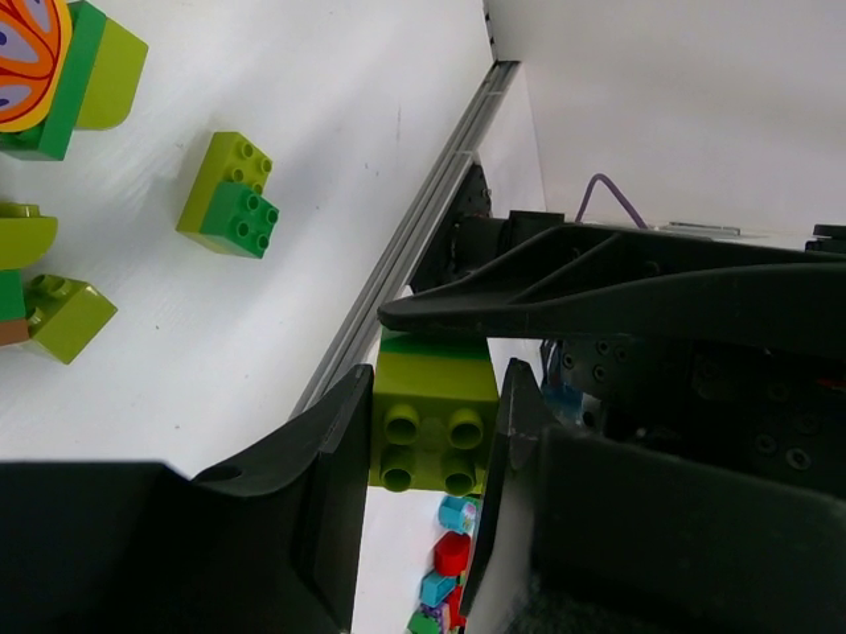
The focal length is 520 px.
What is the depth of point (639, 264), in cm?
15.9
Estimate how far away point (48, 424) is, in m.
0.24
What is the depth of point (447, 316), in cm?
14.1
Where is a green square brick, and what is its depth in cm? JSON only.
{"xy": [66, 309], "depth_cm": 21.4}
